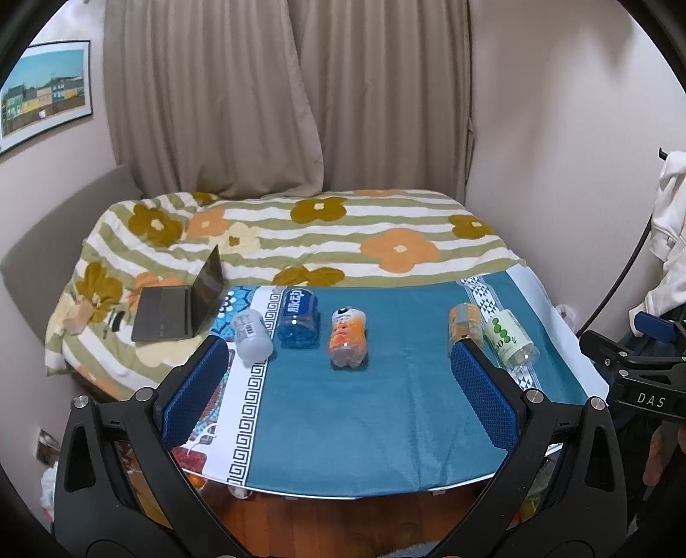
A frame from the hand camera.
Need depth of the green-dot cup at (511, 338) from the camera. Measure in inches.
Looks like 13.6 inches.
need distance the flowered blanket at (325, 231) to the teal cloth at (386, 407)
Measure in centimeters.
Somewhere around 82.0 centimeters.
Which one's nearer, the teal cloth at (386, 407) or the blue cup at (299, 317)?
The teal cloth is closer.
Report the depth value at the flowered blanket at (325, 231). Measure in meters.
1.071 meters from the camera.
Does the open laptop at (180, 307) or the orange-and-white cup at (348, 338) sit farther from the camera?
The open laptop lies farther out.
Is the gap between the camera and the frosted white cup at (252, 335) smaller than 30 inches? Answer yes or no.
Yes.
